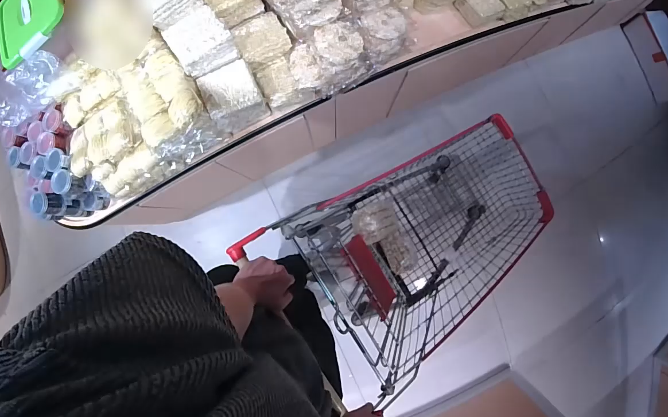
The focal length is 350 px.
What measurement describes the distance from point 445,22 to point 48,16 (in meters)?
1.098

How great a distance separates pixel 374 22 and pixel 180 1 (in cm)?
45.3

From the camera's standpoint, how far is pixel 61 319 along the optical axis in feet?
0.511

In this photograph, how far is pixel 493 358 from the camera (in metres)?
1.536

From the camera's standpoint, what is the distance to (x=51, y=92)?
2.118 ft

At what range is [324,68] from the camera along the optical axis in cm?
77.5

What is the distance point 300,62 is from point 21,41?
2.414ft

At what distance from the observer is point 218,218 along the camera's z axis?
5.168 feet

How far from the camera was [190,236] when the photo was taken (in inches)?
60.74

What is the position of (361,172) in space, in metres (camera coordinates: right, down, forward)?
(0.135, -0.171, 1.683)

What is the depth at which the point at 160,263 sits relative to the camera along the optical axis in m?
0.278

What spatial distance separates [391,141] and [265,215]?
26.59 inches

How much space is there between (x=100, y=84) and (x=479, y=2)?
1067mm

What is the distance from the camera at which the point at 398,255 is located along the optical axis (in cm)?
108.3

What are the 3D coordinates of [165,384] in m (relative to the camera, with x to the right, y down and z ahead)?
(-0.089, 0.098, 0.159)

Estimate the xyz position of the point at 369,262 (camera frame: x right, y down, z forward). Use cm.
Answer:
(10.8, 16.0, 105.0)

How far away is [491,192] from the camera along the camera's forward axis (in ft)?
3.804
